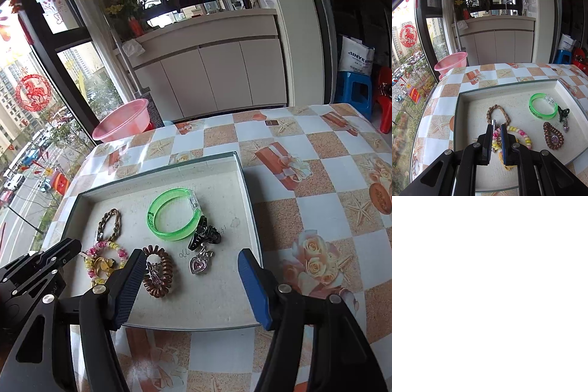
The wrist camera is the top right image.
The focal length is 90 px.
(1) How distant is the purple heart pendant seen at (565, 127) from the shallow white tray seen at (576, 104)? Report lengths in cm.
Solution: roughly 7.6 cm
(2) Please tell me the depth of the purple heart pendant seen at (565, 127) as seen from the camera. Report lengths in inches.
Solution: roughly 5.8 in
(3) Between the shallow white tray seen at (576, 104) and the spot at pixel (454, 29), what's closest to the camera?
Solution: the shallow white tray seen at (576, 104)
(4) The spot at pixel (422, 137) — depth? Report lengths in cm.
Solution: roughly 17.2 cm
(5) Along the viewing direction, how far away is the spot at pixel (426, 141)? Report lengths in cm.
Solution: roughly 16.4 cm
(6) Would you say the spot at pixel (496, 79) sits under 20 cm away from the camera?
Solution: no
